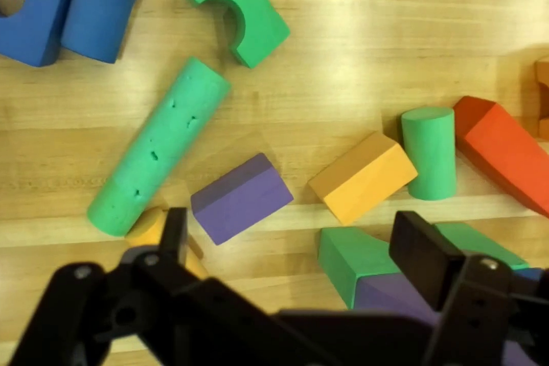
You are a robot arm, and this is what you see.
breadth of the yellow-orange block at (365, 177) (centimeters):
5.0
sensor-to-purple block at (242, 199) distance (centimeters):
29.5
distance camera to the yellow-orange block at (365, 177) (centimeters):
30.1
the yellow-orange block at (365, 177) major axis length (centimeters):
7.4
estimated depth of the long green cylinder at (161, 146) (centimeters):
27.5
